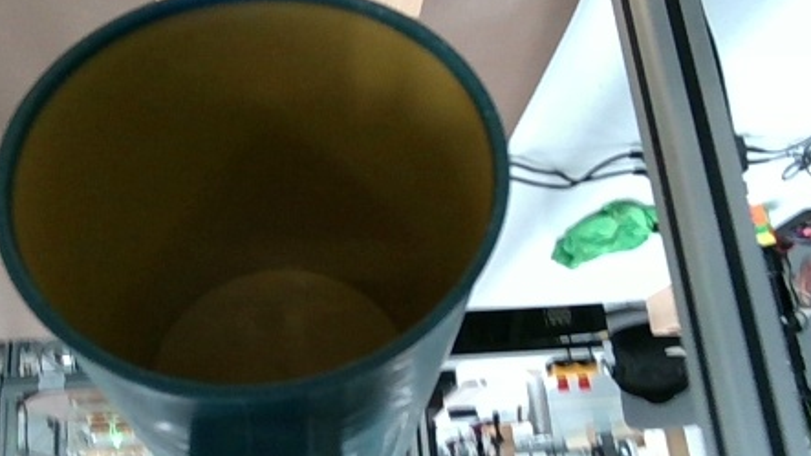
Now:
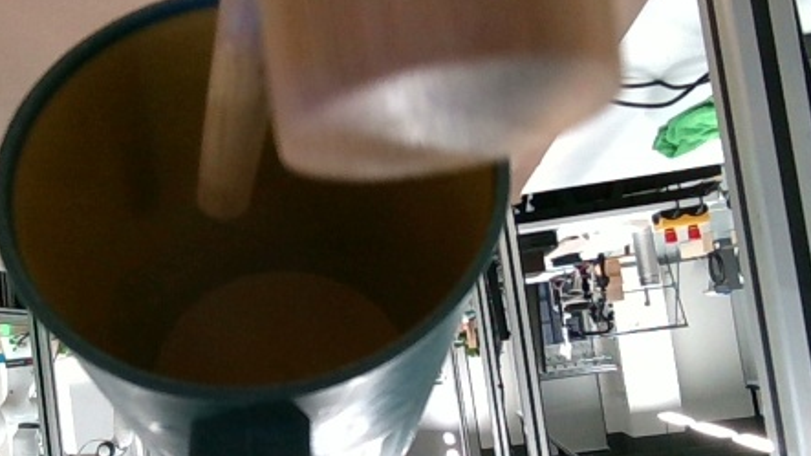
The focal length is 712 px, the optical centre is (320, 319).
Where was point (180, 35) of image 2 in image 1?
moved
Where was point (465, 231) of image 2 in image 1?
moved
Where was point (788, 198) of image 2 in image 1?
[700, 131]
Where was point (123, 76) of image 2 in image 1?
moved
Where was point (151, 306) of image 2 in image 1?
moved
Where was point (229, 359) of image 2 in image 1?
moved
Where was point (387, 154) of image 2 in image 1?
moved
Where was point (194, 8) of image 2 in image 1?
moved
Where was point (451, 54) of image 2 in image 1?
out of view
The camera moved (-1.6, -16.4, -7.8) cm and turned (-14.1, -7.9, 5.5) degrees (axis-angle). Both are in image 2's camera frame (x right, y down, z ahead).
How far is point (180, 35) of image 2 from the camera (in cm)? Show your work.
In image 1: it moved, so can't triangulate
Depth by eye ≈ 13.9 cm
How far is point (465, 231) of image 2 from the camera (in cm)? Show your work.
In image 1: it moved, so can't triangulate
Depth by eye ≈ 13.9 cm
